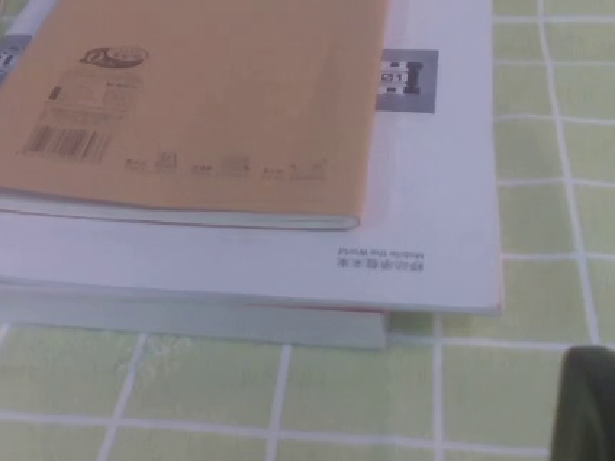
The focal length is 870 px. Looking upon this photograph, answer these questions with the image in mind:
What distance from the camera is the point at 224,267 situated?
27.6 centimetres

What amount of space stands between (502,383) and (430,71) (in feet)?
0.46

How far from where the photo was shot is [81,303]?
0.28m

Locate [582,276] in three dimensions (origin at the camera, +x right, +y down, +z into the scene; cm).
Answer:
(9.1, 1.5, 29.5)

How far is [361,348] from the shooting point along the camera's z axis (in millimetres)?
275

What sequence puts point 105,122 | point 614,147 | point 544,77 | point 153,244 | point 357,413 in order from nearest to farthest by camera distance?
point 357,413
point 153,244
point 105,122
point 614,147
point 544,77

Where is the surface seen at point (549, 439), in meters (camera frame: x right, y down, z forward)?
(0.068, 0.059, 0.248)

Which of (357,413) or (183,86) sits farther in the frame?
(183,86)

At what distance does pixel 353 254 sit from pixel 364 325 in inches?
0.93

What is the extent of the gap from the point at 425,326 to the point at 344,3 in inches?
6.45

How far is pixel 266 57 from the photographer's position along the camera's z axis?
1.154 feet

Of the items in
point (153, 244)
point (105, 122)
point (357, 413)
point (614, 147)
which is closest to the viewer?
point (357, 413)

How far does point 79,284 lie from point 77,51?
123 mm

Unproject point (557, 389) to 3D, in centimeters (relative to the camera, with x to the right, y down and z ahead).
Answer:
(7.4, 4.7, 26.1)

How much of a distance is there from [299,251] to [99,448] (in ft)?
0.28

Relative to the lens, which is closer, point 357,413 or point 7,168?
point 357,413

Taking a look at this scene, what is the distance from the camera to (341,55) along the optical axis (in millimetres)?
350

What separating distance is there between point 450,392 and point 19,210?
155mm

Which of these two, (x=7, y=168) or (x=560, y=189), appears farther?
(x=560, y=189)

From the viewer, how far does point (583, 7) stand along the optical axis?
1.390ft

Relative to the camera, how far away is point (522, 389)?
26.2cm

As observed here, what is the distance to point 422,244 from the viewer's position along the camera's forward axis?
11.02 inches

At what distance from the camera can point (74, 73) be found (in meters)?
0.34
